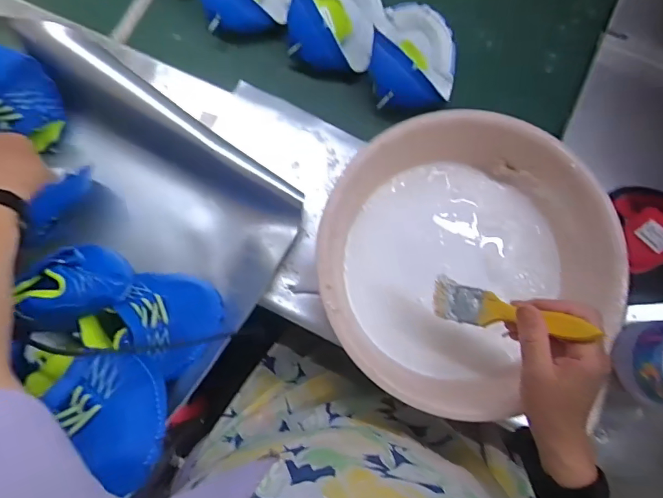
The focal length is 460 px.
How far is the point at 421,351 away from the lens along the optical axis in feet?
1.762

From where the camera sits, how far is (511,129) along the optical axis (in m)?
0.477

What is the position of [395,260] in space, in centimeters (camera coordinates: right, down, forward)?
(7.5, 1.4, 54.9)

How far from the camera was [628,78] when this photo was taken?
21.82 inches

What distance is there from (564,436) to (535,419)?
25 mm

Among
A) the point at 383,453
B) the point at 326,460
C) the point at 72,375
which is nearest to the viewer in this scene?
the point at 326,460

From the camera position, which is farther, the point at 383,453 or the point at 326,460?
the point at 383,453

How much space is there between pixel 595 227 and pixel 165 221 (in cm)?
49.2

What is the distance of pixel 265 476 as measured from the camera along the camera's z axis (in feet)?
0.937

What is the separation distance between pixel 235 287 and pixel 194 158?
162mm

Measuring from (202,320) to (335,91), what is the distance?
36.0 cm

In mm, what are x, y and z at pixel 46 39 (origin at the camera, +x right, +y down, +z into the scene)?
(-331, -244, 539)

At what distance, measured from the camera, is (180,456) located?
0.559 meters

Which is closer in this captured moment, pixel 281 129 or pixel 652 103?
pixel 652 103

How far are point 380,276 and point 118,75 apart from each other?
388mm

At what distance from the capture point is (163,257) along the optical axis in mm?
590

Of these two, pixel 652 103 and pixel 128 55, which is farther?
pixel 128 55

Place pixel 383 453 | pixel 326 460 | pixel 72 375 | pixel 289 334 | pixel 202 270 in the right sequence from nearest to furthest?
pixel 326 460 → pixel 383 453 → pixel 72 375 → pixel 202 270 → pixel 289 334

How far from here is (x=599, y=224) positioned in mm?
477

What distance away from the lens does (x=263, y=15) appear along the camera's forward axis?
2.129 ft

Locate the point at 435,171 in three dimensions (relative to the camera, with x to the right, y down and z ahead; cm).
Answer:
(12.4, -9.2, 55.2)

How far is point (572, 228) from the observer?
0.503 meters

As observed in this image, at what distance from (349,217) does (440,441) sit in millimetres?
283
